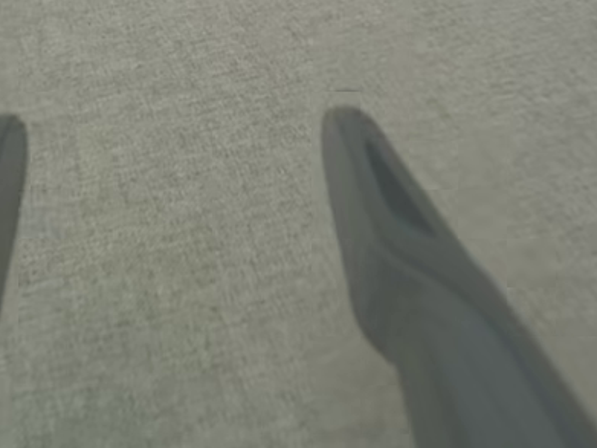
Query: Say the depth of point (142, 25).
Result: About 22.4 cm.
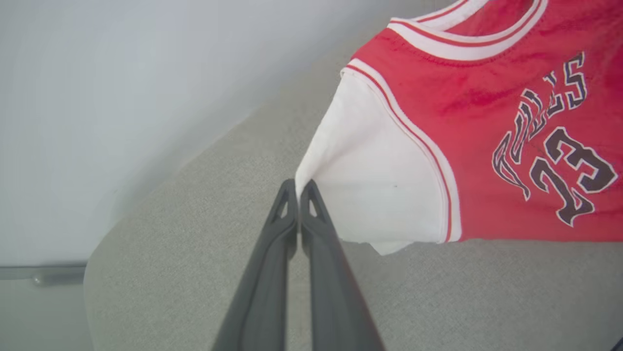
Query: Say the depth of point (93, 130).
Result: About 41.7 cm.
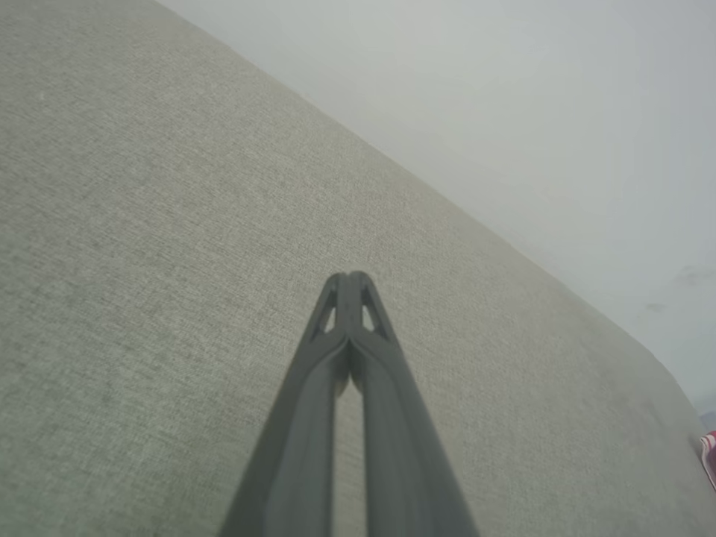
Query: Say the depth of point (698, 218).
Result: About 63.2 cm.
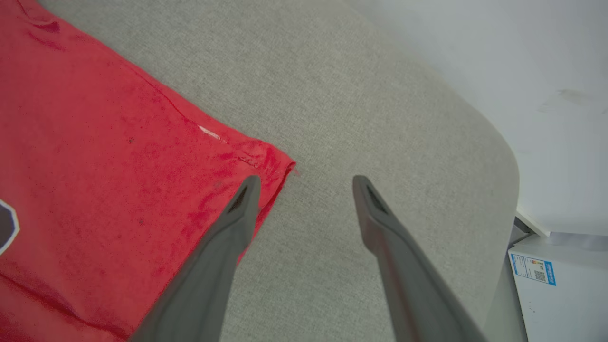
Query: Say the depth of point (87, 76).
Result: About 17.9 cm.
